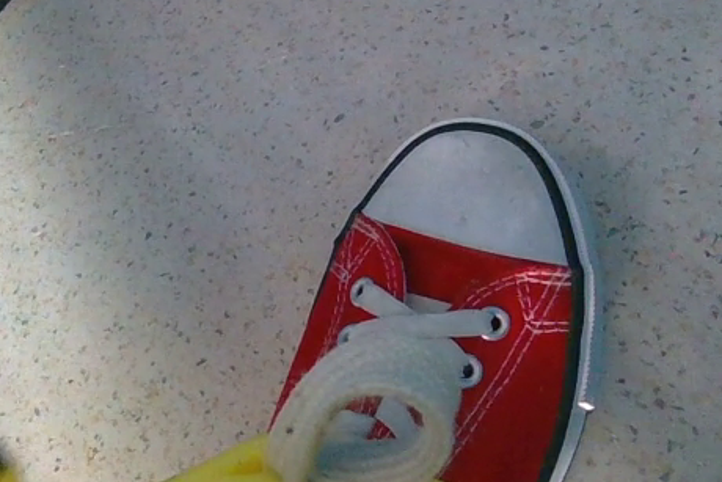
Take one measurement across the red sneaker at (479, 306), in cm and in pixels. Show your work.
True size ≈ 8.3 cm
Endpoints: (334, 246), (594, 353)
Size in the image = √((594 - 334)² + (353 - 246)²) = 281 px
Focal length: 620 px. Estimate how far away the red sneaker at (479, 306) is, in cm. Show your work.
Depth = focal length × true size / size in the image = 620 × 8.3 / 281 = 18.3 cm
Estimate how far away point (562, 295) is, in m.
0.167
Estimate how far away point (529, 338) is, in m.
0.168
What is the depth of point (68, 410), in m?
0.266
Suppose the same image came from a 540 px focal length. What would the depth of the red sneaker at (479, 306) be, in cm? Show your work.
Depth = focal length × true size / size in the image = 540 × 8.3 / 281 = 16.0 cm
